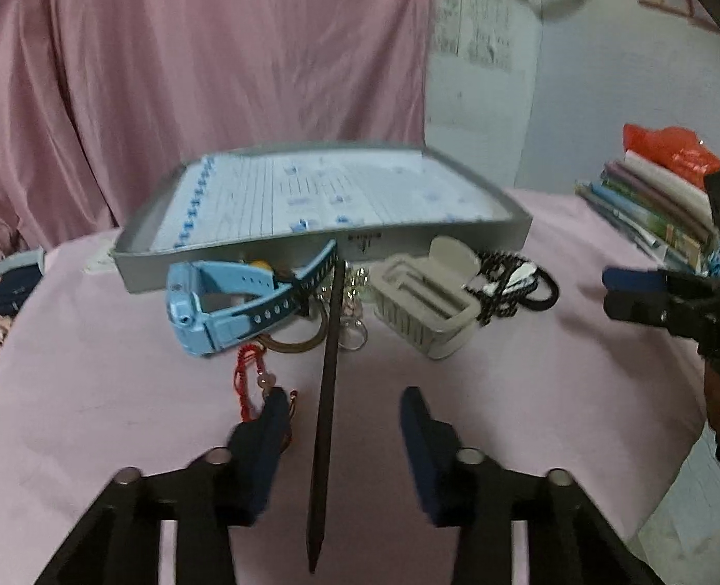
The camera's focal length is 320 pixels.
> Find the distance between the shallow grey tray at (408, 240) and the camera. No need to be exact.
226 mm
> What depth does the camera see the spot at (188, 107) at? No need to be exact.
605 mm
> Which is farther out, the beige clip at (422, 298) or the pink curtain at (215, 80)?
the pink curtain
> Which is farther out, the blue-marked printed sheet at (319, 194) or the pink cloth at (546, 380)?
the blue-marked printed sheet
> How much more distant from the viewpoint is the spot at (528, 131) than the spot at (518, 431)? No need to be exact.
831 mm
